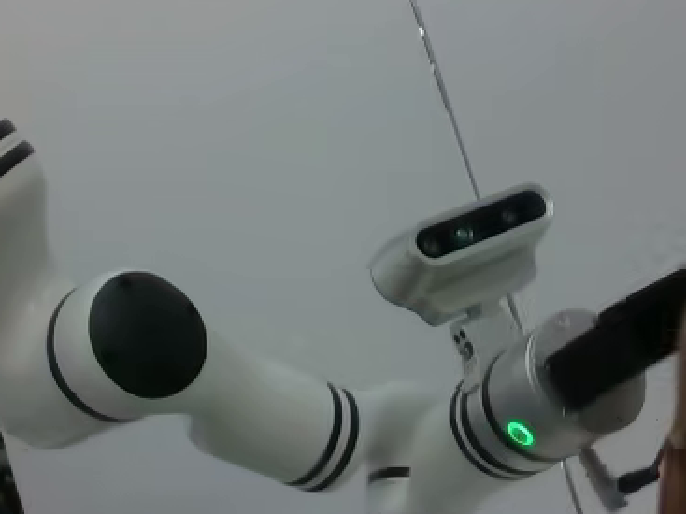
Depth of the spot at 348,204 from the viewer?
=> 89.1 centimetres
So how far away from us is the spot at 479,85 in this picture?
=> 90.6 centimetres
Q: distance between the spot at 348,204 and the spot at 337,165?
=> 3.2 centimetres
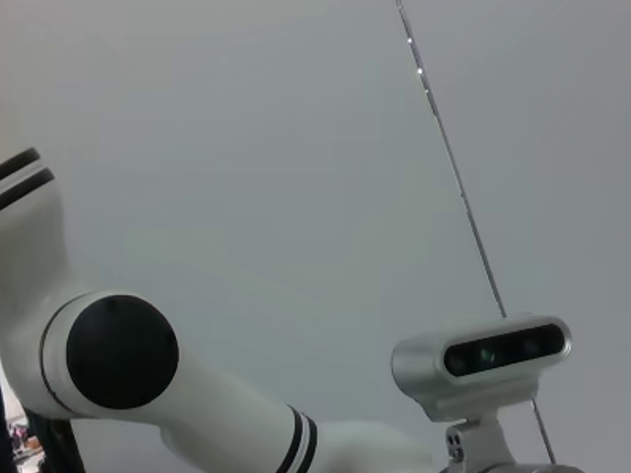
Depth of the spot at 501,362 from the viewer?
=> 52.9 centimetres
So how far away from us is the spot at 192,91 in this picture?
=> 88.8 centimetres
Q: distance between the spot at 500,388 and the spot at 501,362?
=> 1.8 centimetres
